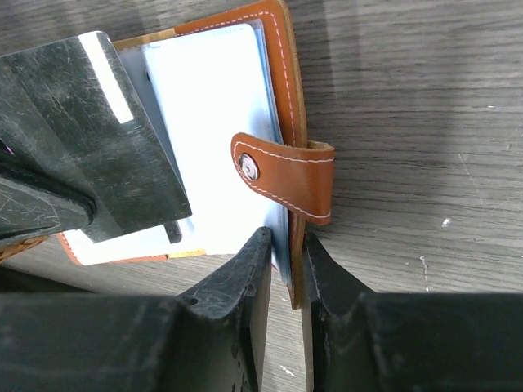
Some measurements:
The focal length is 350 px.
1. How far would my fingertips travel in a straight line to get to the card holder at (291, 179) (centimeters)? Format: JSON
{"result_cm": 5.0}
